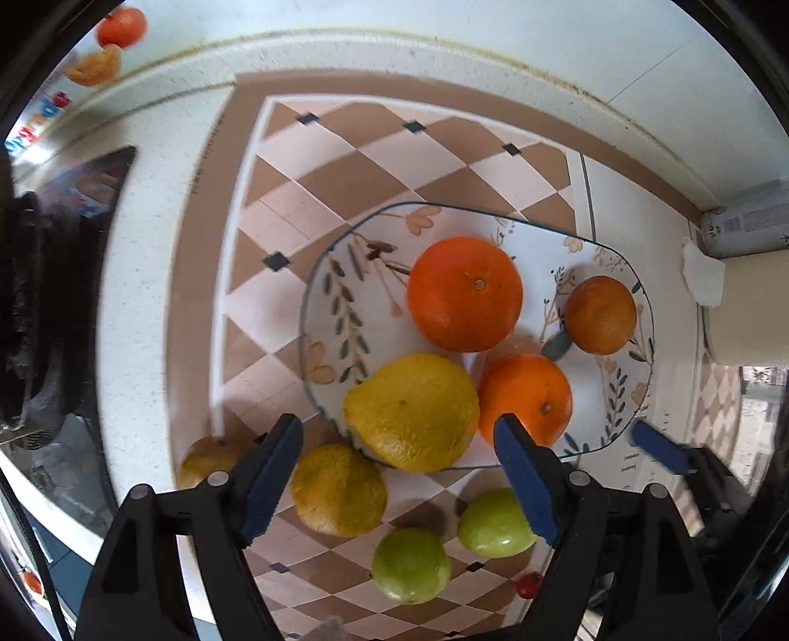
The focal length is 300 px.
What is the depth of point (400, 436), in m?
0.13
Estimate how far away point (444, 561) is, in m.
0.16
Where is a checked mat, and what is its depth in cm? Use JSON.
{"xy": [345, 153], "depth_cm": 18.7}
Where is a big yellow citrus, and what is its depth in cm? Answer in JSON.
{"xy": [411, 412], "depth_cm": 12.6}
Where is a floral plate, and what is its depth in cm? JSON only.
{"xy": [340, 305], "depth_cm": 17.2}
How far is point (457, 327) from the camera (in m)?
0.14
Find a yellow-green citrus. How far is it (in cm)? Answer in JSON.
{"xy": [340, 488], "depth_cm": 13.8}
